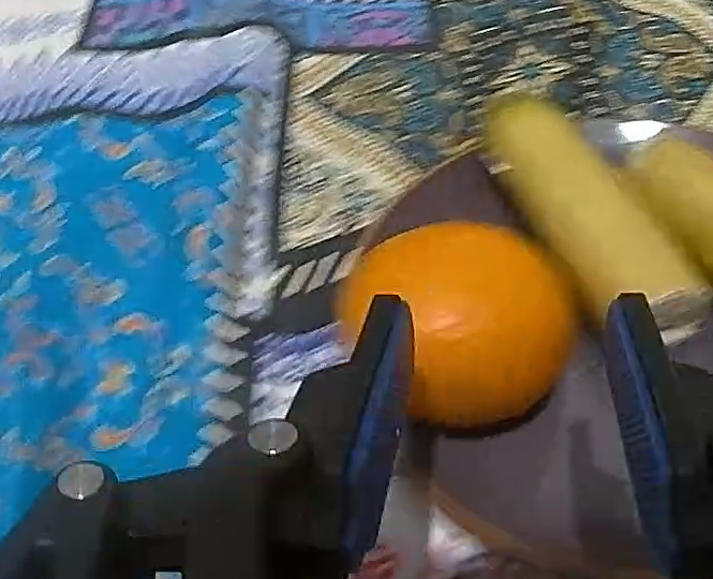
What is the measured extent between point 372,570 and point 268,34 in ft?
0.786

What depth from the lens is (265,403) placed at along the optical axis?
0.685 ft

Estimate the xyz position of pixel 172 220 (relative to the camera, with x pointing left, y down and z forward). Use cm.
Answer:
(7.4, -2.4, 25.6)

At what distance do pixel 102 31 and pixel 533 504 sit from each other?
0.981ft

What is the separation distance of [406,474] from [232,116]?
6.45 inches

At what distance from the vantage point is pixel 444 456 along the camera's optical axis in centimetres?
18.3

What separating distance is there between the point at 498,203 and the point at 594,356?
6.8cm

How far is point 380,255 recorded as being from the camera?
0.604 feet

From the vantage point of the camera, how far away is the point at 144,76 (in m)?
0.300

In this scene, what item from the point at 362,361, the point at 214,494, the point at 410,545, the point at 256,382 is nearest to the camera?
the point at 214,494

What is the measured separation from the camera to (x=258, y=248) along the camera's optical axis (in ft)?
0.818

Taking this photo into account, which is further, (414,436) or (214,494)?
(414,436)

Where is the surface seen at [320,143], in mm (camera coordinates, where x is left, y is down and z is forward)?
(16, -62, 280)

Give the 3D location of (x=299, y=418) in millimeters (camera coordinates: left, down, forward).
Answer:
(9, 19, 94)

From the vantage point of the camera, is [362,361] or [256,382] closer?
[362,361]

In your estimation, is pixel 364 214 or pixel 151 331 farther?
pixel 364 214

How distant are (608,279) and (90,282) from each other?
0.186 m

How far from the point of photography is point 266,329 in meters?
0.226

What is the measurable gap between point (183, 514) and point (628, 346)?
0.234 feet

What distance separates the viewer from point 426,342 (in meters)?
0.167

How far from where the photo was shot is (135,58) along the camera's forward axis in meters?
0.306

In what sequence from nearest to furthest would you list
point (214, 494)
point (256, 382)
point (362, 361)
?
point (214, 494) → point (362, 361) → point (256, 382)

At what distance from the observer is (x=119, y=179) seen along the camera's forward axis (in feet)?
0.887
